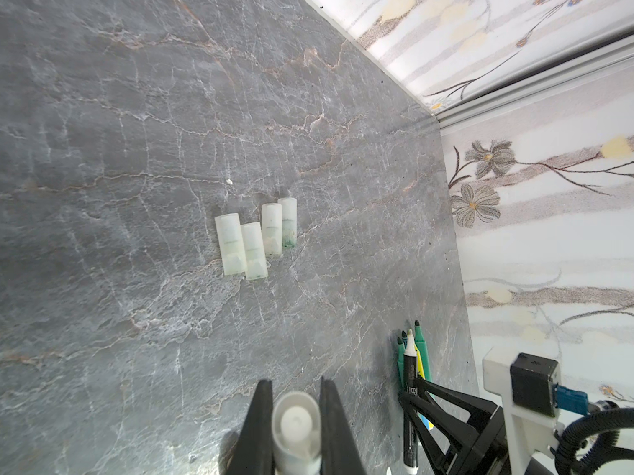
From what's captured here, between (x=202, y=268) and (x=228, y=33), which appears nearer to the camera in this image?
(x=202, y=268)

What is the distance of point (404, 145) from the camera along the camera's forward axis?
469 millimetres

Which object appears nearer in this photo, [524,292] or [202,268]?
[202,268]

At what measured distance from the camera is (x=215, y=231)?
0.583 ft

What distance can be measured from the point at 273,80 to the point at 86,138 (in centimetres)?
15.7

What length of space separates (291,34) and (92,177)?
22.5cm

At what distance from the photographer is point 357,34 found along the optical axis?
41.3cm

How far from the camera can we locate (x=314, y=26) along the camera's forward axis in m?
0.301

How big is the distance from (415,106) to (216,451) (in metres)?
0.589

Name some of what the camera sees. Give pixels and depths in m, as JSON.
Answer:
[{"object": "translucent grey pen cap", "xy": [296, 429], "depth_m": 0.075}]

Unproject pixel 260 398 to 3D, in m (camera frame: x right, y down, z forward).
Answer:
(-0.016, 0.043, 0.079)

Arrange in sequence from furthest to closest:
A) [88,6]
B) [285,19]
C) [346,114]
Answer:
[346,114] > [285,19] > [88,6]

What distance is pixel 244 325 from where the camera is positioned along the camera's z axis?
0.187 m

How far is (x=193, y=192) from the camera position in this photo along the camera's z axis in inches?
6.65

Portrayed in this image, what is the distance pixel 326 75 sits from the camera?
307 millimetres

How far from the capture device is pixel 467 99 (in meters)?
0.687

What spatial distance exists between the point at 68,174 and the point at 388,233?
13.18 inches

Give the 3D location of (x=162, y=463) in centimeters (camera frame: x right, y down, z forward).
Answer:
(-7.8, 10.7, 13.8)
